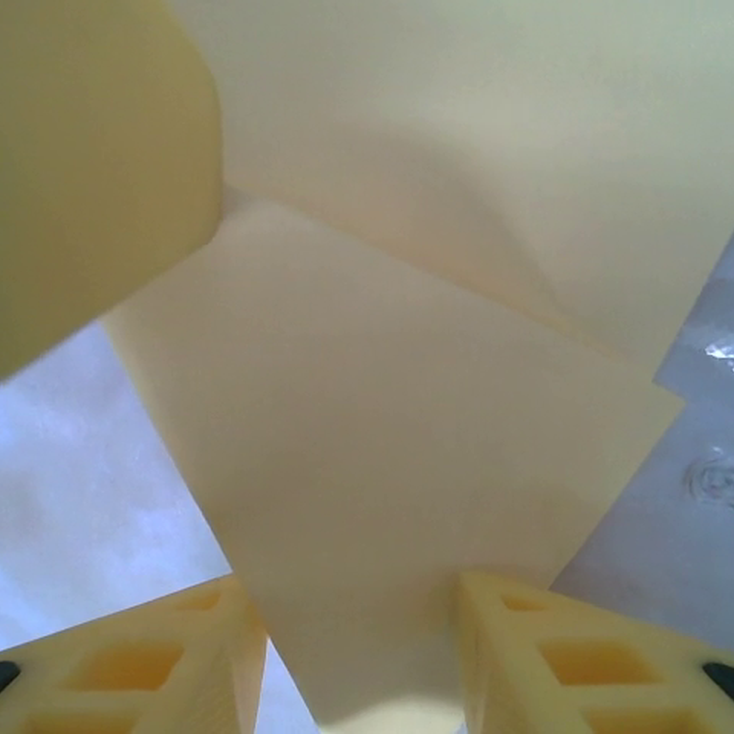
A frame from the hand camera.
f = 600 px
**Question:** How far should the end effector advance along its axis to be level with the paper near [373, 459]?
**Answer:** 12 mm

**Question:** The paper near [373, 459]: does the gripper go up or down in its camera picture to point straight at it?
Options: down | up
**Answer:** up

